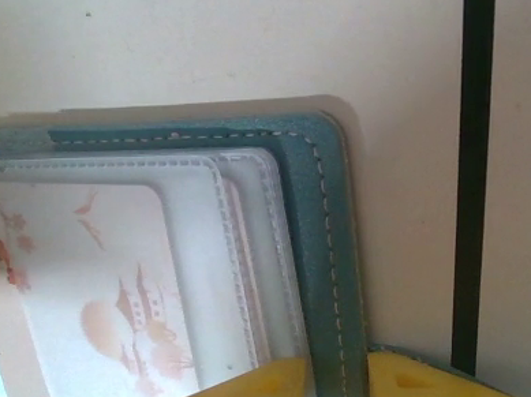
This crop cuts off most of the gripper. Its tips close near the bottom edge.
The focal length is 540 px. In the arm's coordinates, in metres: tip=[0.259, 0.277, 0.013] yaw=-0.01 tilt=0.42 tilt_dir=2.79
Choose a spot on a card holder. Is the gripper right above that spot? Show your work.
Card holder: at (269, 165)
Spot straight below the gripper: (340, 380)
Error right in the image ≈ -0.010 m
Error up in the image ≈ 0.039 m
Image right, in the arm's axes = (cos(yaw), sin(yaw)) = (cos(-0.01), sin(-0.01)) = (1.000, -0.010)
Image up, in the arm's axes = (-sin(yaw), cos(yaw)) = (0.010, 1.000)
Move = error right × image right + error up × image up = -0.010 × (1.000, -0.010) + 0.039 × (0.010, 1.000) = (-0.010, 0.039) m
Goal = tip + move = (0.259, 0.277) + (-0.010, 0.039) = (0.249, 0.316) m
Distance to move = √((-0.010)² + 0.039²) = 0.040 m
Lined up (within 0.02 m)? 0.040 ≥ 0.02, so no
